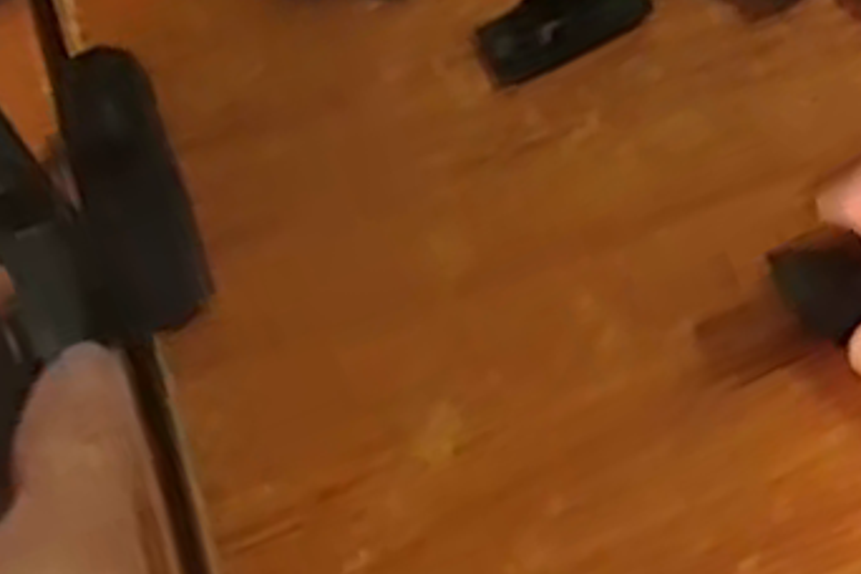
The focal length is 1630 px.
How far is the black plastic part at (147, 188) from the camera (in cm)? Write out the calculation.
Edge pixels: (93, 47), (172, 331)
Physical size ≈ 6.8 cm
Size in pixels = √((172 − 93)² + (331 − 47)²) = 295 px
Depth = focal length × physical size ÷ size in pixels = 1630 × 6.8 ÷ 295 = 37.6 cm
